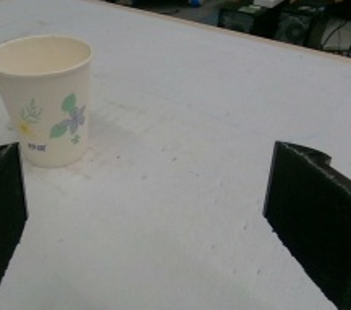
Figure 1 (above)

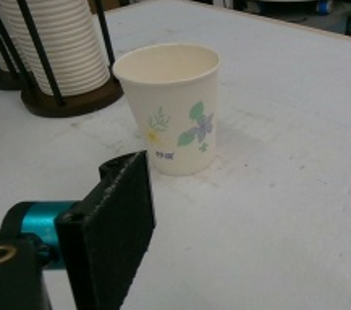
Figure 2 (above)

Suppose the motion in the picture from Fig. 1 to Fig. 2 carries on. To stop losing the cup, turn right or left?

Right

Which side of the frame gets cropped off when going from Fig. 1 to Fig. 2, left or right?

Right

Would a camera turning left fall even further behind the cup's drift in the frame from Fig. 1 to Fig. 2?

Yes

